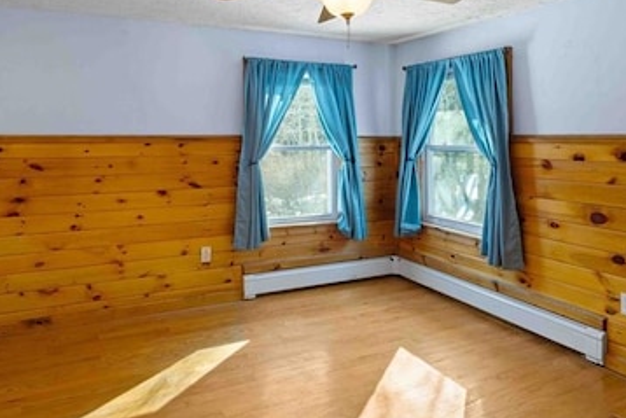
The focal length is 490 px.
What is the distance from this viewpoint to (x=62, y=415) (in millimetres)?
2496

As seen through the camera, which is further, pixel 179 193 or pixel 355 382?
pixel 179 193

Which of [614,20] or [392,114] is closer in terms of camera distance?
[614,20]

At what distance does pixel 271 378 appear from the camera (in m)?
2.94

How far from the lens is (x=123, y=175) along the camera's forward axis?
142 inches

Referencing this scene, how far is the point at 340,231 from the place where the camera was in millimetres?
4608

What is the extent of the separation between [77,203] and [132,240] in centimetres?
48

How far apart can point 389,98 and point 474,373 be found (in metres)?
2.65

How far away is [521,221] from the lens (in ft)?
12.0

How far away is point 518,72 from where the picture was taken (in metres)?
3.56

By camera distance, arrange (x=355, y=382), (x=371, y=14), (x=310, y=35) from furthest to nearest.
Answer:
(x=310, y=35) > (x=371, y=14) > (x=355, y=382)

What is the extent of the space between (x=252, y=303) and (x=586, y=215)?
2.47m

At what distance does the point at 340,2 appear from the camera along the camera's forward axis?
79.5 inches

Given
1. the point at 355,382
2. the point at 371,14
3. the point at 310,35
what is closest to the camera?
the point at 355,382

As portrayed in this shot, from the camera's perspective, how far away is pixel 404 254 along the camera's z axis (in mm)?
4897

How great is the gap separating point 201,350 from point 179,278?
0.83 metres

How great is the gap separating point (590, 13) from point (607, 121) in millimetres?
684

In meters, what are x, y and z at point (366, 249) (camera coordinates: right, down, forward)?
(0.48, 0.36, 4.82)

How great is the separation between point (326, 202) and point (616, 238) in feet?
7.43

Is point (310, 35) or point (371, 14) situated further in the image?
point (310, 35)

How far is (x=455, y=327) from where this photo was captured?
3741 millimetres

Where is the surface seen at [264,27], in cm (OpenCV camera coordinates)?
(-40, -148, 384)

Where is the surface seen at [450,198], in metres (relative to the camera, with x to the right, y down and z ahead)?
(1.17, -0.11, 4.44)
